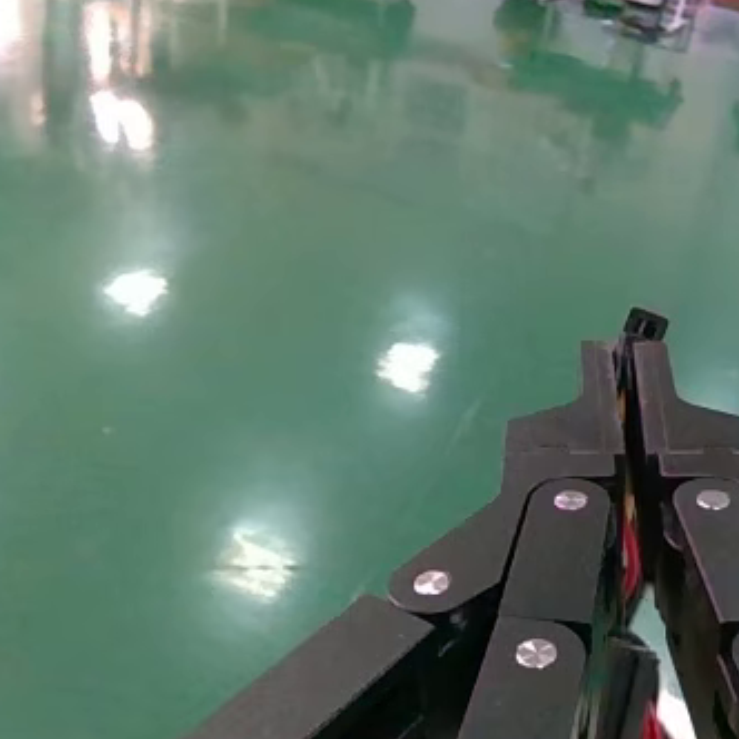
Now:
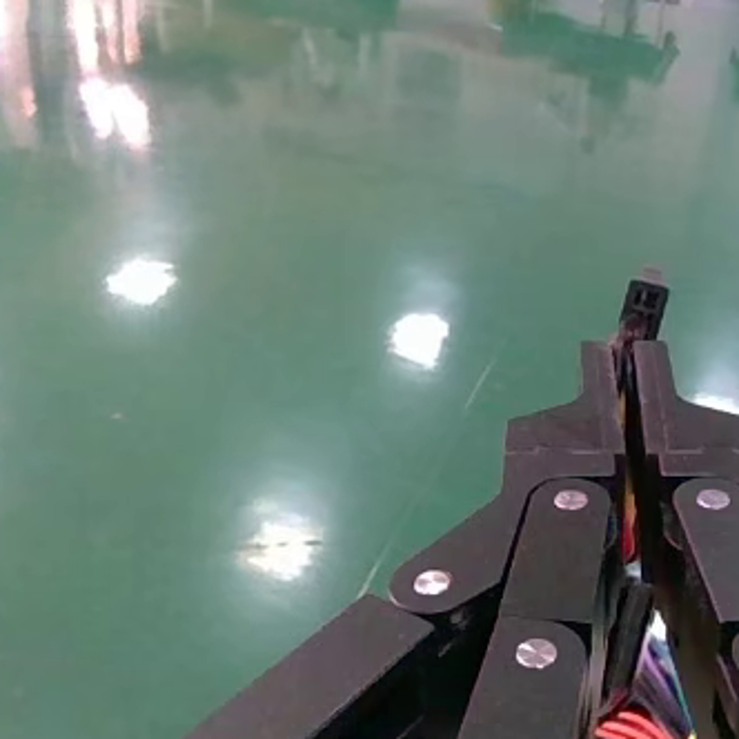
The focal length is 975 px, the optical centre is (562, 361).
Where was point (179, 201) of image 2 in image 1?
[179, 216]
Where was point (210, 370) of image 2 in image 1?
[202, 388]
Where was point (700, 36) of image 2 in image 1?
[704, 85]
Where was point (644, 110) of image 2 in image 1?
[645, 153]
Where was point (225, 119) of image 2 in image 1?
[232, 137]
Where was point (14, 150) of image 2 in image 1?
[21, 157]
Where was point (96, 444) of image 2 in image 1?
[85, 455]
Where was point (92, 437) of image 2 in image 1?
[81, 448]
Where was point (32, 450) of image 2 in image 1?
[20, 458]
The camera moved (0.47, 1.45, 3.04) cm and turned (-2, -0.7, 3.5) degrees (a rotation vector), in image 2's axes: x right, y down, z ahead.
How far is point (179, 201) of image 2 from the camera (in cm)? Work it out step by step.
Same point in image 1: (179, 216)
Lens distortion: small
Without the rotation = (179, 216) rotated by (2, 0.7, -3.5) degrees = (181, 205)
Disparity in y = 205 - 201 = 4 px, too small to triangulate
Depth by eye ≈ 279.5 cm
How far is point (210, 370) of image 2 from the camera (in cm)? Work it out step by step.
Same point in image 1: (202, 388)
Lens distortion: small
Without the rotation = (202, 388) rotated by (2, 0.7, -3.5) degrees = (217, 375)
Disparity in x = 217 - 210 = 7 px, too small to triangulate
Depth by eye ≈ 216.4 cm
